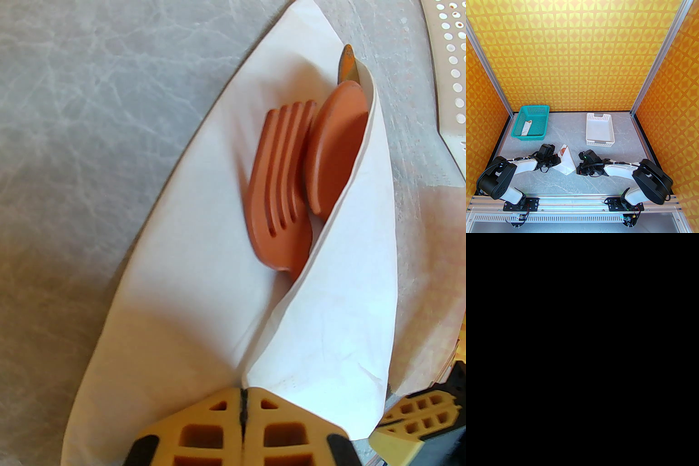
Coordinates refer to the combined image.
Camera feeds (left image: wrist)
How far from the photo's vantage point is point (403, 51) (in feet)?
0.484

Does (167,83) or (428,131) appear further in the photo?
(428,131)

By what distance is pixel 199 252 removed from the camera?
0.075m

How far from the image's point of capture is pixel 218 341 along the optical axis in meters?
0.082

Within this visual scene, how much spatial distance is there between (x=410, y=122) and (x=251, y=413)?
177 millimetres

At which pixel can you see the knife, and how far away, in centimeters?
[345, 61], 10.1 centimeters

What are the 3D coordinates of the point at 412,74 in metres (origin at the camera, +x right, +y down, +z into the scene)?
(0.122, -0.110, 0.157)

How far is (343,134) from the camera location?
3.28 inches

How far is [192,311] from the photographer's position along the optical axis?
7.6 centimetres

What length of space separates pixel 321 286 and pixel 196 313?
42 mm

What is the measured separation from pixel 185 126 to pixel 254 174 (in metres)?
0.022

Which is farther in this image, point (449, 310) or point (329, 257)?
point (449, 310)

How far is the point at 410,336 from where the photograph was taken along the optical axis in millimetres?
204

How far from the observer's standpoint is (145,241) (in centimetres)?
6.7

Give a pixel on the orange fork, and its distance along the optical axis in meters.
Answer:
[278, 190], 0.082 meters

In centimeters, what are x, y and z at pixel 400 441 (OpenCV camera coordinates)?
(10.5, 12.9, 13.1)

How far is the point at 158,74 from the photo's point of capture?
0.205 feet

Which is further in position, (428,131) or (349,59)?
(428,131)
